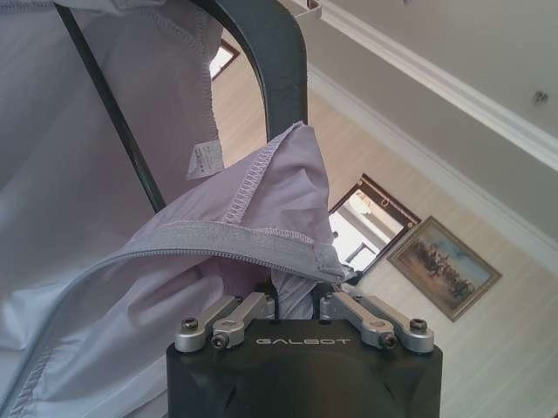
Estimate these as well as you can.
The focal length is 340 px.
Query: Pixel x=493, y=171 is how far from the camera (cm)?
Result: The camera is 291.4 cm from pixel x=493, y=171.
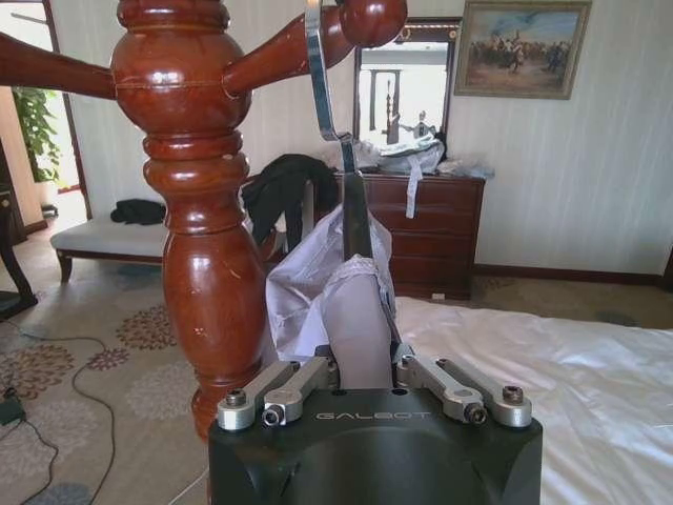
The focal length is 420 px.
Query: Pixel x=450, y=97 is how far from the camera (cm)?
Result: The camera is 306.2 cm from pixel x=450, y=97.
